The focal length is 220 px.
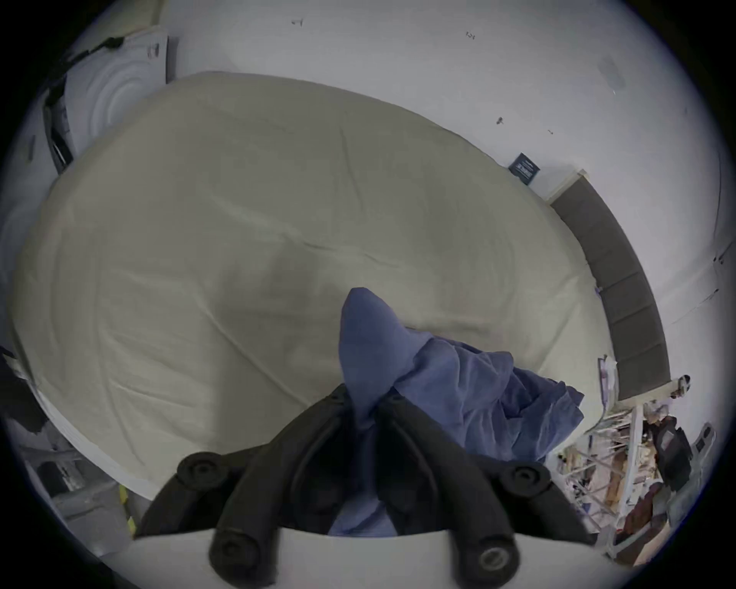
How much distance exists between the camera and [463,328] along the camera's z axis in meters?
0.27

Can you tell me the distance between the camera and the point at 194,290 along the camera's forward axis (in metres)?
0.17

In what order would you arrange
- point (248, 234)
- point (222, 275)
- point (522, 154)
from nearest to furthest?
point (222, 275) → point (248, 234) → point (522, 154)

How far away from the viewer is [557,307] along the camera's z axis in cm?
41.1

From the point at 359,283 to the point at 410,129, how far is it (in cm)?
59.8

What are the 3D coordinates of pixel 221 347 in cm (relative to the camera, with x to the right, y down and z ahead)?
(-13.1, 4.7, 16.1)

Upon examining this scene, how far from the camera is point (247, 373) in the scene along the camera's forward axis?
0.16 meters

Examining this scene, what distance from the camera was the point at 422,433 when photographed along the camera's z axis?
6.3cm

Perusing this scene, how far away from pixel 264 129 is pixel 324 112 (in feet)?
0.65

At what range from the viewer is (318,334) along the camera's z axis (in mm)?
200

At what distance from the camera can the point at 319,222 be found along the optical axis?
251mm

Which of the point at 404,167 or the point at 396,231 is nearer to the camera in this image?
the point at 396,231

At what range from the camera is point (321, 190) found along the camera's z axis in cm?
27.6

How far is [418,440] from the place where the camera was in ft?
0.20

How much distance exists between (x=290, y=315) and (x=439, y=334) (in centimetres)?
17.0

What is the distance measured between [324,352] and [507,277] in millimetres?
358

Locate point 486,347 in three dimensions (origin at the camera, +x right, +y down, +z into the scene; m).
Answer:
(0.164, 0.073, 0.270)

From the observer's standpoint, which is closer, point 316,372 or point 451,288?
point 316,372

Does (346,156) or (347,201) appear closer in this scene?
(347,201)

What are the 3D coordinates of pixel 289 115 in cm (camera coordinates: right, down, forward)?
(-17.4, -39.4, 34.8)

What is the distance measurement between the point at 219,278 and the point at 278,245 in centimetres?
7.3

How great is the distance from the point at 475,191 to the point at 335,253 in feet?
1.46

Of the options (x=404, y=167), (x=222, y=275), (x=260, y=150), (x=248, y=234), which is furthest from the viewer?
(x=404, y=167)
